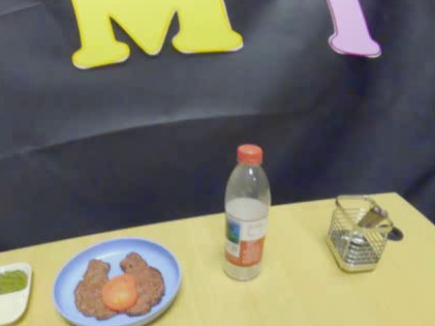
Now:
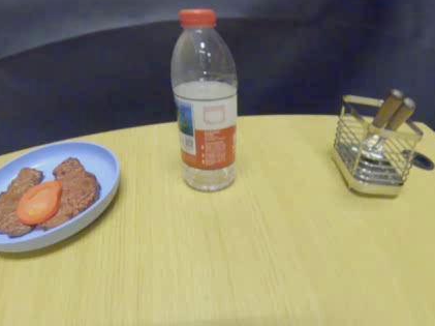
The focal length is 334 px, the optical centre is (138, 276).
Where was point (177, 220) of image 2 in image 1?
[226, 304]
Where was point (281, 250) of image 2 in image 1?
[299, 321]
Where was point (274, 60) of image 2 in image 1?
[277, 150]
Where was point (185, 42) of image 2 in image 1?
[238, 173]
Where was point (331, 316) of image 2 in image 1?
out of view
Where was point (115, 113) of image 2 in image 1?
[148, 202]
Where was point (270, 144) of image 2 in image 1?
[281, 234]
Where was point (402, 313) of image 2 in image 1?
out of view
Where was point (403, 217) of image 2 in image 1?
[380, 283]
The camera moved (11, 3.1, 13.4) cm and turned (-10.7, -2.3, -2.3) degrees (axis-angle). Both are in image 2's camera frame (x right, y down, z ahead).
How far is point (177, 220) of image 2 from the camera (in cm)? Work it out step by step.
Match in image 1: (226, 304)
Lens distortion: too large to triangulate
Depth ≈ 34.7 cm
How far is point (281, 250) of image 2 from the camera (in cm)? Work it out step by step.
Match in image 1: (299, 321)
Lens distortion: too large to triangulate
Depth ≈ 29.8 cm
